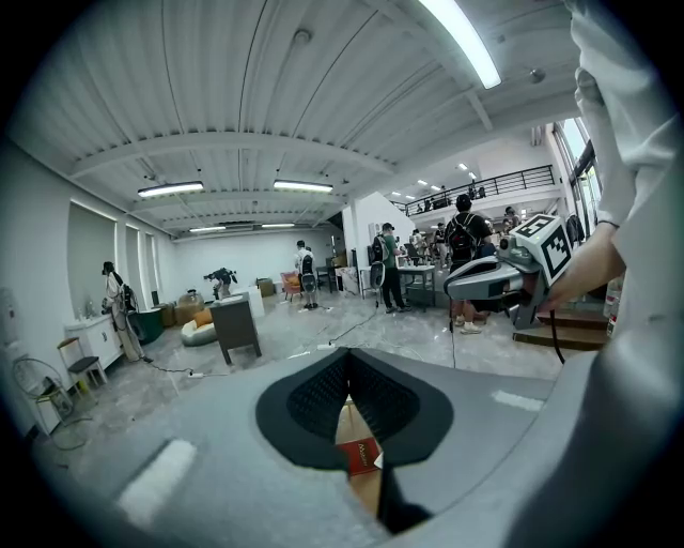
<question>Pick the farther one: pixel (223,225) or pixel (250,341).</question>
<answer>pixel (223,225)</answer>
<question>Pick the farther one: pixel (467,320) or pixel (245,224).</question>
<answer>pixel (245,224)</answer>
<question>Pick the farther one: pixel (417,288) or pixel (217,275).</question>
<answer>pixel (217,275)</answer>
